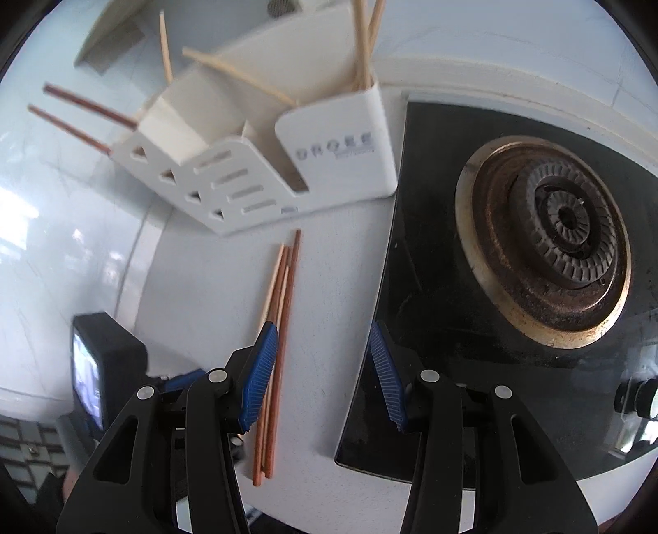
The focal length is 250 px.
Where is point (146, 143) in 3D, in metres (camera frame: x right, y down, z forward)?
(-0.133, -0.091, 0.128)

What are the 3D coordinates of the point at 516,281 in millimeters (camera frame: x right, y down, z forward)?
(137, 10, 147)

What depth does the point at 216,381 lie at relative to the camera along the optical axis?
7.1 cm

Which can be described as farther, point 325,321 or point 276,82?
point 325,321

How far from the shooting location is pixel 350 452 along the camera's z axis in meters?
0.155

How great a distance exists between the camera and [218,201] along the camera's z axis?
20.6 centimetres

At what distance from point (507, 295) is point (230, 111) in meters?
0.251

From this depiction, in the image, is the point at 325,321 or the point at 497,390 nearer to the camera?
the point at 497,390

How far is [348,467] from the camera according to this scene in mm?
150

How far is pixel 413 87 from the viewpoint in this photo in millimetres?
254

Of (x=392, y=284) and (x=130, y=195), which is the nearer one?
(x=392, y=284)

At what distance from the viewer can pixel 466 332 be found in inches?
6.14

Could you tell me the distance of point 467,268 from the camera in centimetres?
16.9

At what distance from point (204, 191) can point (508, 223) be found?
0.255 meters

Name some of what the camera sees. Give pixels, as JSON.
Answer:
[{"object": "black glass hob", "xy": [423, 255]}]

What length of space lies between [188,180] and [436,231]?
0.208 m

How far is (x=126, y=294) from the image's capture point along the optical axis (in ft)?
0.900

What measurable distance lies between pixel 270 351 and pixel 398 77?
1.124 ft
